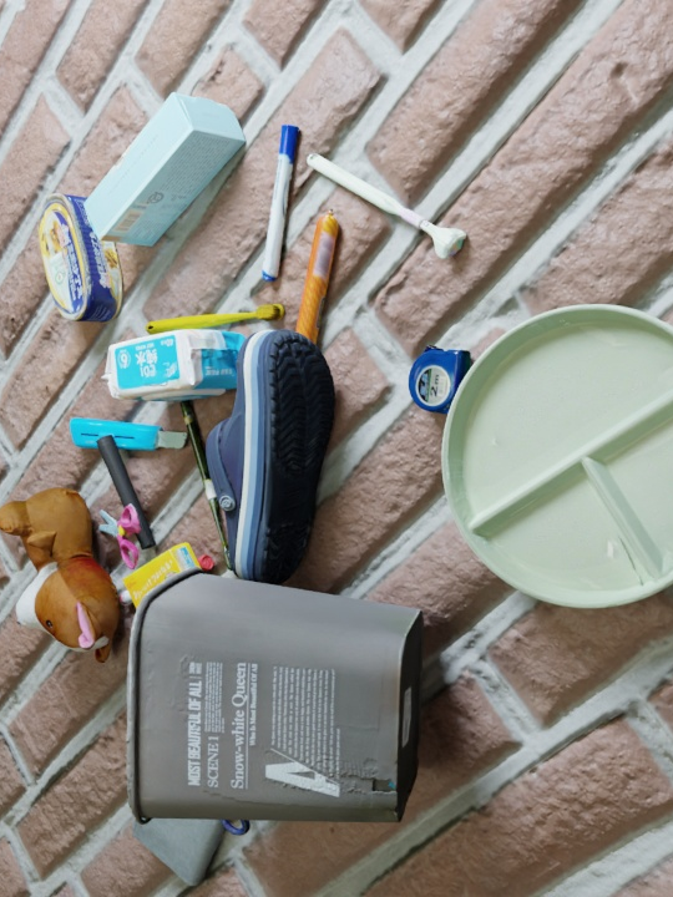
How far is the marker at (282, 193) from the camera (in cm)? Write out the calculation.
Edge pixels: (291, 124), (268, 282)
Physical size parallel to the image plane ≈ 15.2 cm
Apparent size = √((291 − 268)² + (282 − 124)²) = 160 px
Focal length ≈ 1140 px
Depth = focal length × physical size / apparent size = 1140 × 15.2 / 160 = 108.3 cm
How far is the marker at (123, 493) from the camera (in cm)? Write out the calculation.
Edge pixels: (103, 436), (153, 549)
Physical size parallel to the image plane ≈ 13.5 cm
Apparent size = √((153 − 103)² + (549 − 436)²) = 124 px
Depth = focal length × physical size / apparent size = 1140 × 13.5 / 124 = 124.1 cm
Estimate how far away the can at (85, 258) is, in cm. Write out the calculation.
Edge pixels: (69, 195), (94, 321)
Physical size parallel to the image plane ≈ 14.3 cm
Apparent size = √((94 − 69)² + (321 − 195)²) = 128 px
Depth = focal length × physical size / apparent size = 1140 × 14.3 / 128 = 127.4 cm
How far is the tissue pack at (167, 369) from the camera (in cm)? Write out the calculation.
Edge pixels: (105, 368), (236, 363)
Physical size parallel to the image plane ≈ 13.1 cm
Apparent size = √((236 − 105)² + (368 − 363)²) = 131 px
Depth = focal length × physical size / apparent size = 1140 × 13.1 / 131 = 114.0 cm
